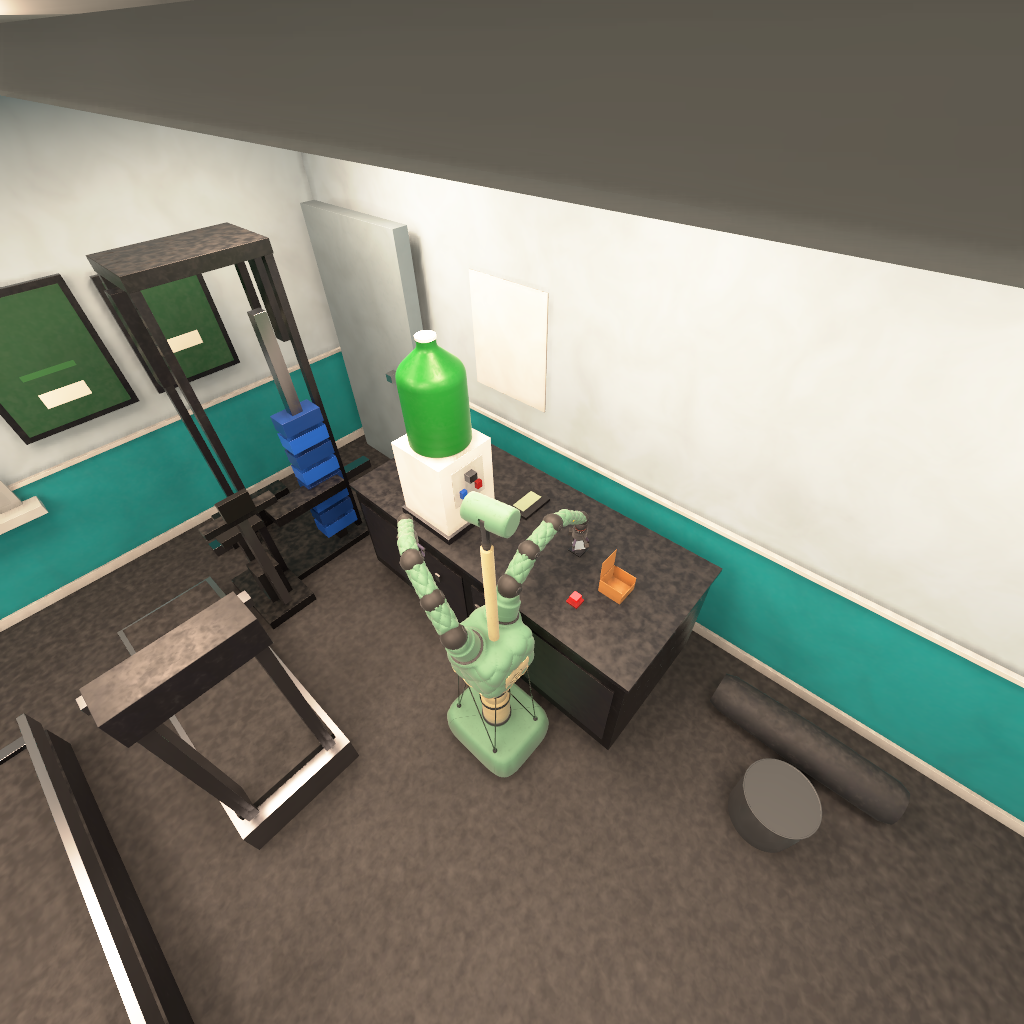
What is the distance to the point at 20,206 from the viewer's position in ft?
9.188

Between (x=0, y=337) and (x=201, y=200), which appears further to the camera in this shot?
(x=201, y=200)

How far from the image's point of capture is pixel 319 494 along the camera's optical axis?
360.9 cm

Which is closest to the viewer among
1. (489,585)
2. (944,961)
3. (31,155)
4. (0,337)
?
(489,585)

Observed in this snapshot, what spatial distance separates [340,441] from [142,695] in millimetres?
3728

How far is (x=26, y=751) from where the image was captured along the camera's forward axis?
9.050 ft

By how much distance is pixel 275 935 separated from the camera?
2387 mm

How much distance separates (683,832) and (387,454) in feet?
12.942

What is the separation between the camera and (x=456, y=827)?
8.831 feet

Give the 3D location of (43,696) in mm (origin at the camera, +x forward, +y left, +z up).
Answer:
(3285, 3100, -1221)

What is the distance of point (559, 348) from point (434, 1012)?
3.365 metres

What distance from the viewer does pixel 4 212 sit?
276.7 cm

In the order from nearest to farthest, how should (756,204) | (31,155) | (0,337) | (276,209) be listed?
(756,204) < (31,155) < (0,337) < (276,209)

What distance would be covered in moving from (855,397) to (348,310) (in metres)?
3.576

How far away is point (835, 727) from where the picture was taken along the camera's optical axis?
3024mm

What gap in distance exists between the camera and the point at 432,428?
100.19 inches

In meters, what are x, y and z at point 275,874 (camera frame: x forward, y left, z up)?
(2.560, 1.220, -1.869)

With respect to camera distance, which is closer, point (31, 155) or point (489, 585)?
point (489, 585)

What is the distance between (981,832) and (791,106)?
13.017 feet

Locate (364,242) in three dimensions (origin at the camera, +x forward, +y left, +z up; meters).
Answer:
(3.404, 1.012, 1.848)

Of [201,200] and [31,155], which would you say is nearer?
[31,155]

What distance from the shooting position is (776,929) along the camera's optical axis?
2.360 metres

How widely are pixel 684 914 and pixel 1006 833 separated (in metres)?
1.798
